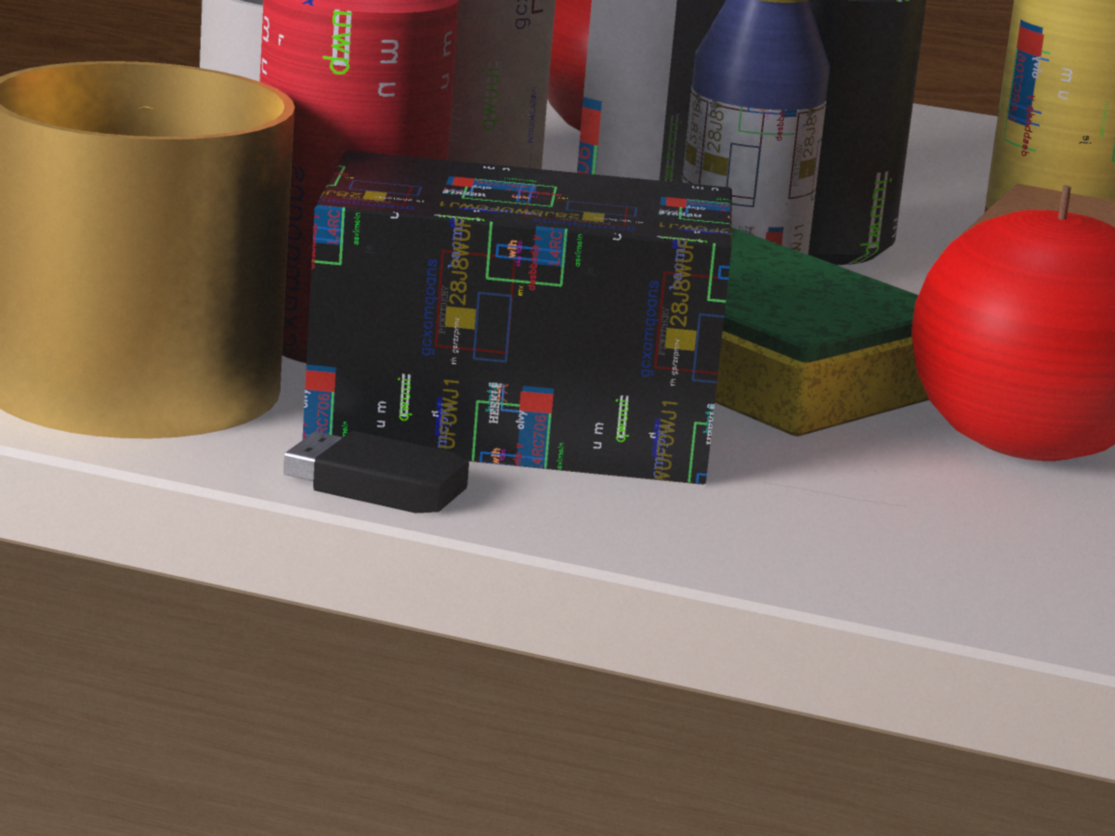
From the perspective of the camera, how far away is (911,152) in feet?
3.974

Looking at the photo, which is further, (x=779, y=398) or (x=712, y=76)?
(x=712, y=76)

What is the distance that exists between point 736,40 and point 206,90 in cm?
19.7

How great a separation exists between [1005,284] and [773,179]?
6.37 inches

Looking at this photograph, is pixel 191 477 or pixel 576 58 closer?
pixel 191 477

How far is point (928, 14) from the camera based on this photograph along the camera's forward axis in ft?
13.658

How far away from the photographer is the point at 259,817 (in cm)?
246.7

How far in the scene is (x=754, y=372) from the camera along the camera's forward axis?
2.857 ft

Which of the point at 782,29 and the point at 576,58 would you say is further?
the point at 576,58

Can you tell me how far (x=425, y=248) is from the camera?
0.800 meters

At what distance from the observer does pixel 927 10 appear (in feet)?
13.654

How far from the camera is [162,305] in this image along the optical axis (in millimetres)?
805

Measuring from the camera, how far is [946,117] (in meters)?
1.278

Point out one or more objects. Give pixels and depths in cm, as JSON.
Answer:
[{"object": "box", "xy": [519, 314], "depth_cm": 80.5}, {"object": "mug", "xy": [142, 247], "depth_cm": 79.8}]

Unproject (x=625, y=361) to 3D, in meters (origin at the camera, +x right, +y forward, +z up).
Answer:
(0.020, 0.808, 0.016)

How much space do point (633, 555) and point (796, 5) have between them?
0.899 ft

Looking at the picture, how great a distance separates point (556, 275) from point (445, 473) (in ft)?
0.218

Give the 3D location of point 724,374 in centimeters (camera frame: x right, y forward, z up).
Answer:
(5.3, 88.1, 1.4)
